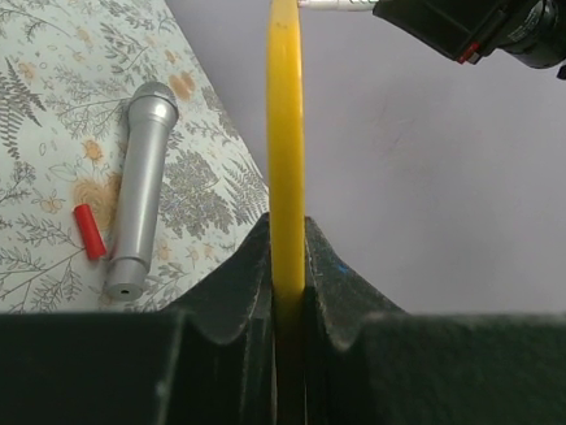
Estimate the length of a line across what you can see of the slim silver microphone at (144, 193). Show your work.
Physical size ~ 3.2 cm
Opposite edges: (119, 189), (159, 196)
Size in pixels = sqrt((159 - 119)**2 + (196 - 189)**2) = 41 px
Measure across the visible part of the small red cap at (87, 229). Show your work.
Physical size ~ 4.2 cm
Opposite edges: (79, 206), (99, 258)
Size in pixels = sqrt((99 - 79)**2 + (258 - 206)**2) = 56 px
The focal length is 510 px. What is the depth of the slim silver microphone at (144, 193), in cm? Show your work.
Depth = focal length * physical size / size in pixels = 510 * 3.2 / 41 = 39.8 cm
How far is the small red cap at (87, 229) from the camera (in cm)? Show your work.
Depth = focal length * physical size / size in pixels = 510 * 4.2 / 56 = 38.2 cm
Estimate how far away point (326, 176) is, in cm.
76.4
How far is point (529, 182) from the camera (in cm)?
70.2
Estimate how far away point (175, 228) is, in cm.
48.3
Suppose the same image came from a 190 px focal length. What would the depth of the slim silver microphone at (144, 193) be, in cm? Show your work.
Depth = focal length * physical size / size in pixels = 190 * 3.2 / 41 = 14.8 cm
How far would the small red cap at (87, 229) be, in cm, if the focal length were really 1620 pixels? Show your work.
Depth = focal length * physical size / size in pixels = 1620 * 4.2 / 56 = 121.5 cm
